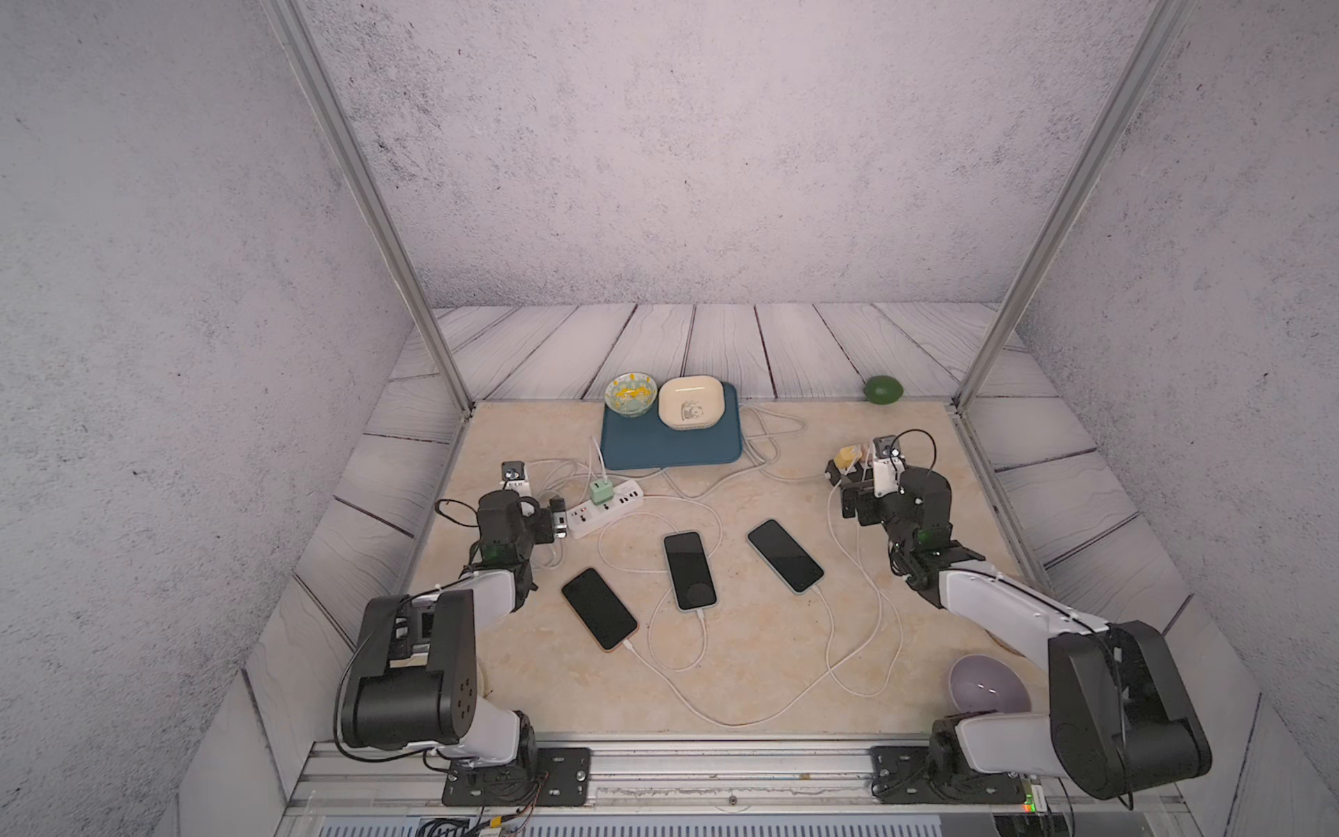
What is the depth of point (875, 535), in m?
1.018
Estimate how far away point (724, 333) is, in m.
1.137
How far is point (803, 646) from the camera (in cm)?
86.5
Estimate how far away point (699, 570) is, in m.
0.951
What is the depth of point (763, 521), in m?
1.019
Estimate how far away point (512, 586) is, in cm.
67.4
